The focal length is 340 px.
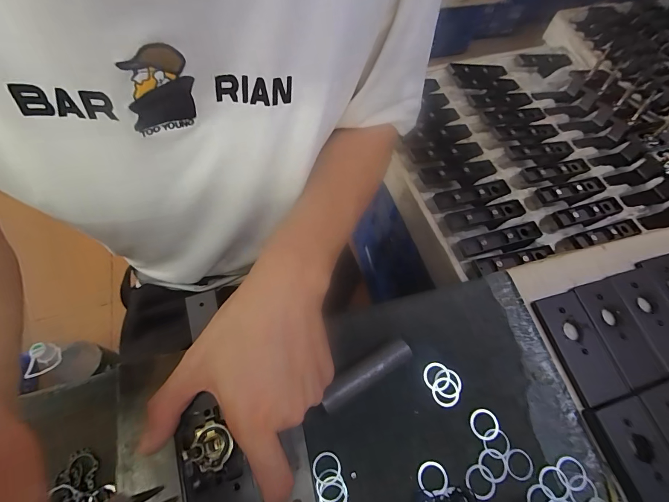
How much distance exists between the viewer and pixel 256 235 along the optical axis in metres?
0.36

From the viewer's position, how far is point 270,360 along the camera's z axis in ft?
0.72

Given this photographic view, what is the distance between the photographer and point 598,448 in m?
0.31

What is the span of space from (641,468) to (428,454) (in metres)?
0.18

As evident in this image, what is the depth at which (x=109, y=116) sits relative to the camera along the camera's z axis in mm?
204

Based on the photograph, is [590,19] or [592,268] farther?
[590,19]

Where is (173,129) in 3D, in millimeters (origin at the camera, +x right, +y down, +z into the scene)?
(-111, -83, 233)

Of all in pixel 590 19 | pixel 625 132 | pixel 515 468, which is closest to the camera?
pixel 515 468

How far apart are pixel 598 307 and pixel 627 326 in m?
0.03

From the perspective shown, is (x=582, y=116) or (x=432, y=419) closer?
(x=432, y=419)

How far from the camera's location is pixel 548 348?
0.34 m

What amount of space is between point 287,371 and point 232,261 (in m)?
0.20

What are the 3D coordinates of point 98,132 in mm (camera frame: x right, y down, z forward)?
(-148, -74, 212)

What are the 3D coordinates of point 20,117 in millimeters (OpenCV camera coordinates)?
(-181, -77, 195)

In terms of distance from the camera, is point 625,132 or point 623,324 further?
point 625,132

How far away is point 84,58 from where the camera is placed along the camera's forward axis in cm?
17.5

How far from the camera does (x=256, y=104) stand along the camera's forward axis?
0.24 meters

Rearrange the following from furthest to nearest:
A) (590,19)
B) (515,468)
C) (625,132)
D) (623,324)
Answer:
1. (590,19)
2. (625,132)
3. (623,324)
4. (515,468)

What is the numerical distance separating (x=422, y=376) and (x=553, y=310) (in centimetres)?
15.8

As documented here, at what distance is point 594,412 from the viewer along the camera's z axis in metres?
0.31

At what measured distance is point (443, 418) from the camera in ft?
1.02

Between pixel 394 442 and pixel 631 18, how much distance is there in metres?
1.50

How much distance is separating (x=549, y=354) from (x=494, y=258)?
213 millimetres
